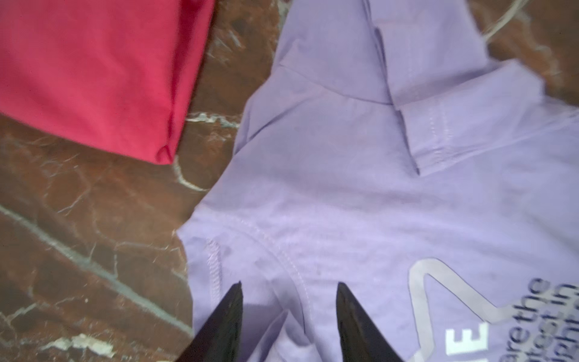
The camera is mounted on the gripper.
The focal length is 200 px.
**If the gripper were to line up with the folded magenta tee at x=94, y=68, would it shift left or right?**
left

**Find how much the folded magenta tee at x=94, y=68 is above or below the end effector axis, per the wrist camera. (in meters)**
up 0.089

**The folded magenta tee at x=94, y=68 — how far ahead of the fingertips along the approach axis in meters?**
0.063

